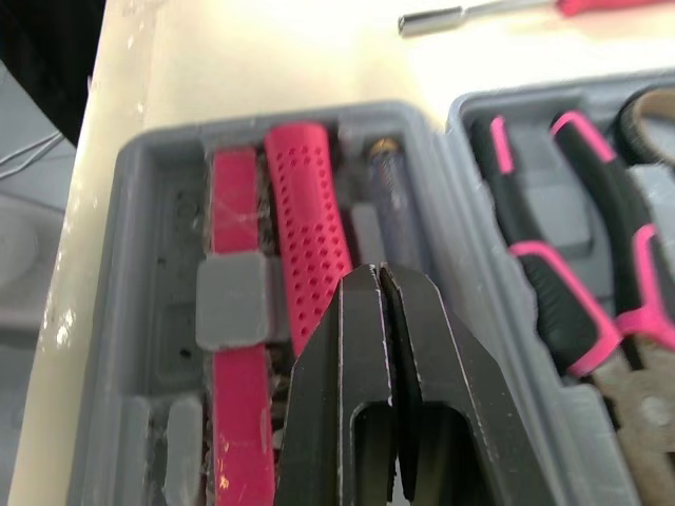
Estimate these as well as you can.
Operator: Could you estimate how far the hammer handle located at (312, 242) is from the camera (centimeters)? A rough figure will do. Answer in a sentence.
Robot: The hammer handle located at (312, 242) appears at a camera distance of 14 centimeters.
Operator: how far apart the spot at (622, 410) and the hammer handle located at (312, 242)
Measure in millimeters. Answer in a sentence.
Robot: The real-world distance between the spot at (622, 410) and the hammer handle located at (312, 242) is approximately 105 millimeters.
